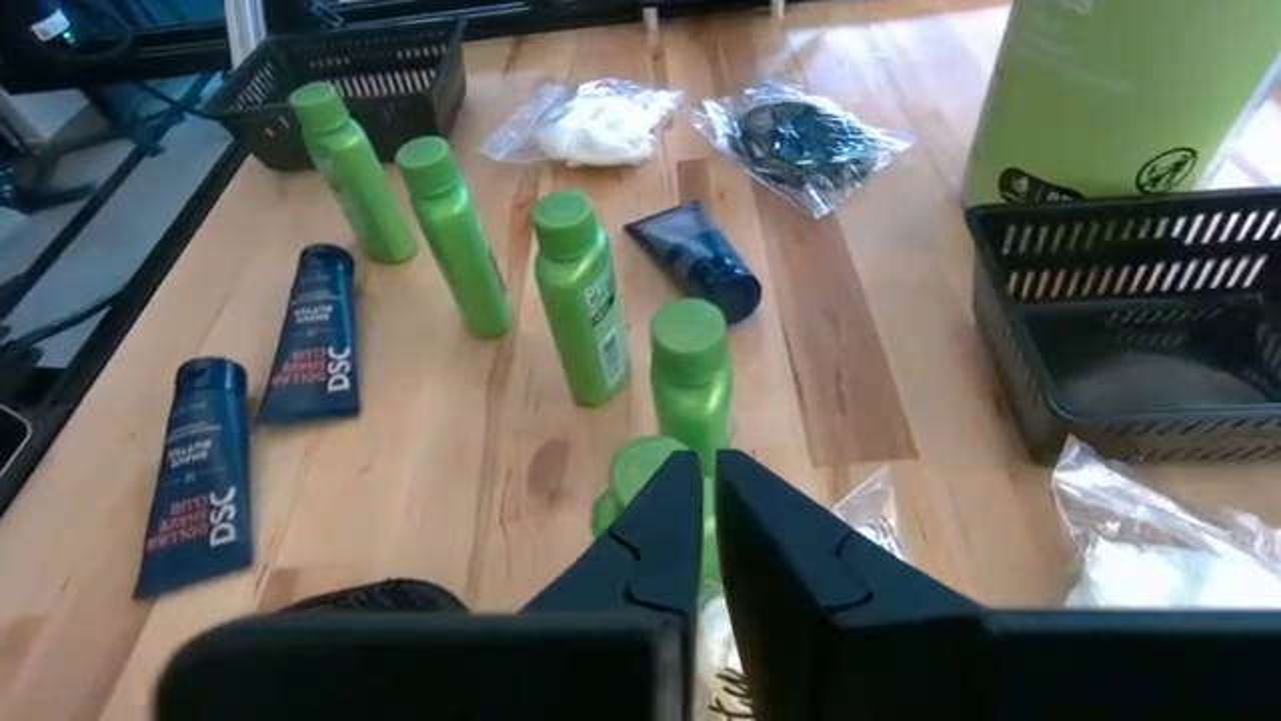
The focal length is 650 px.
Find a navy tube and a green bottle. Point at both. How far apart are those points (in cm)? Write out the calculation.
Navy tube: at (197, 547), depth ≈ 25.8 cm
Green bottle: at (425, 159), depth ≈ 26.4 cm
Offset in the image plane ≈ 18.2 cm
Depth offset = 26.4 - 25.8 = 0.6 cm
Straight-line distance = √(offset in the image plane² + depth offset²) = √(18.2² + 0.6²) = 18.2 cm
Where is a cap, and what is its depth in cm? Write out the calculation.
Position in the image: (687, 327)
Edges: (689, 299), (689, 383)
Size in pixels = 383 - 299 = 84 px
Real size ≈ 2.5 cm
Depth = focal length · real size / size in pixels = 650 · 2.5 / 84 = 19.3 cm
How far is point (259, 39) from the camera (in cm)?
49.8
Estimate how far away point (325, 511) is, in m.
0.272
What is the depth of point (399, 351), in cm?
32.9
